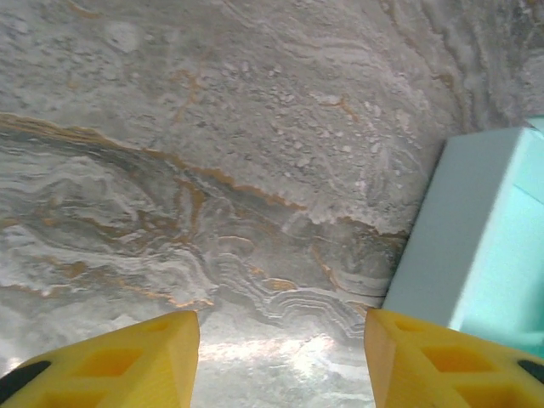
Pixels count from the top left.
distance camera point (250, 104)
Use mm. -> 135 mm
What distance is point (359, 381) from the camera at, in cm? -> 17.3 cm
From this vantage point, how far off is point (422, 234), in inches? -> 6.5 in
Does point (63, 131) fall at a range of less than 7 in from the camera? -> Yes
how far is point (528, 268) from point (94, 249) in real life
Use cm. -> 24.2 cm
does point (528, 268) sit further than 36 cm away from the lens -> No
